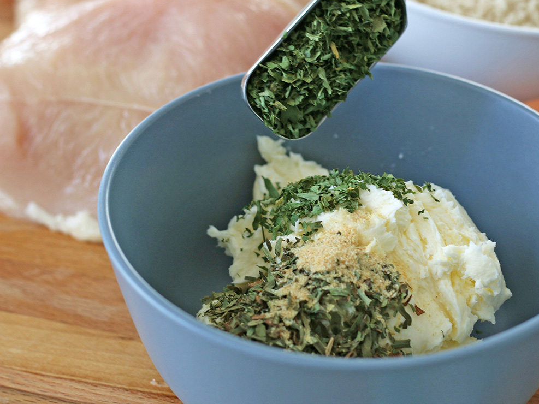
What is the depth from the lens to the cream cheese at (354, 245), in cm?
23.9
